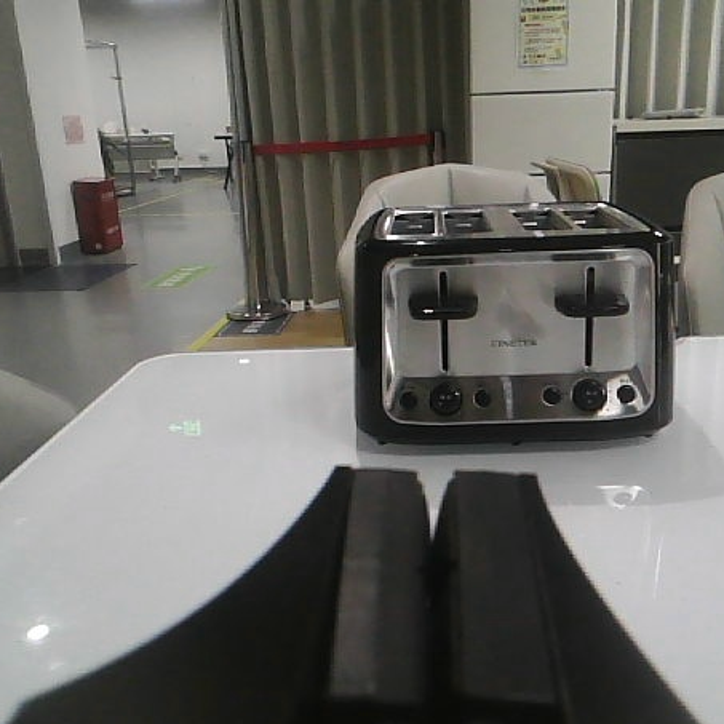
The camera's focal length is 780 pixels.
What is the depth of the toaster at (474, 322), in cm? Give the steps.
True span ≈ 25.5 cm
Opposite edges: (355, 325), (673, 319)
Apparent span = √((673 − 355)² + (325 − 319)²) = 318 px
Distance from the camera = focal length × true span / apparent span = 780 × 25.5 / 318 = 62.5 cm
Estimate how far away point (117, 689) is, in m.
0.065
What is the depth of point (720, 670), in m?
0.391
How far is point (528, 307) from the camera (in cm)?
61.6
